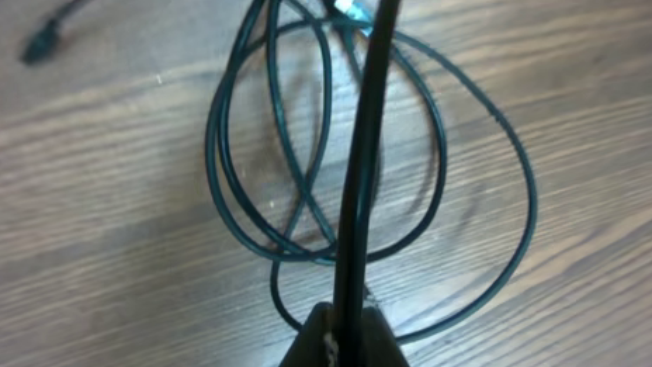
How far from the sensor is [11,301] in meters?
0.249

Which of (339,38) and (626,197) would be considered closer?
(339,38)

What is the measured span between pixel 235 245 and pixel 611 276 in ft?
0.787

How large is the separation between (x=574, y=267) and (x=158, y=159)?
0.259m

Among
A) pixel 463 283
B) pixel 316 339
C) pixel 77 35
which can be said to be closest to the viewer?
pixel 316 339

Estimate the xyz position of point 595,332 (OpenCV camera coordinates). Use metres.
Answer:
(0.177, 0.098, 0.293)

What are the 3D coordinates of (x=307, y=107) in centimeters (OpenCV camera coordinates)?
(-1.0, -4.2, 25.0)

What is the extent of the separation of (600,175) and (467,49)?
0.118 m

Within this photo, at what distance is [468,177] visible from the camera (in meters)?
0.267

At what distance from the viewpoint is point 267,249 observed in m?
0.258

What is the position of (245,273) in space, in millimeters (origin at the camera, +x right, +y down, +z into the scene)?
(-45, 50, 260)

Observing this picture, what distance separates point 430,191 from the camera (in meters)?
0.266

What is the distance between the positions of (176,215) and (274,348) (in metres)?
0.094

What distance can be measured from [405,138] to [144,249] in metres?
0.156

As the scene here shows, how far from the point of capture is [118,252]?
25.1cm

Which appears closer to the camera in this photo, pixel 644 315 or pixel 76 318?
pixel 76 318

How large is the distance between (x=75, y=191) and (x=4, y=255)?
0.048 m

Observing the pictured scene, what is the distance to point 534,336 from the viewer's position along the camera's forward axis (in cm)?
28.8

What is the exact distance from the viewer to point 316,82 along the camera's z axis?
0.249 meters

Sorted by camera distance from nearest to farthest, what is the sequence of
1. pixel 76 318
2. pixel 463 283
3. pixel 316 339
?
pixel 316 339
pixel 76 318
pixel 463 283

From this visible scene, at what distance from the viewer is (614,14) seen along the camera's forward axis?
262mm

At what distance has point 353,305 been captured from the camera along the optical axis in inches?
3.35

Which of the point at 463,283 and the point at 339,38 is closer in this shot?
the point at 339,38
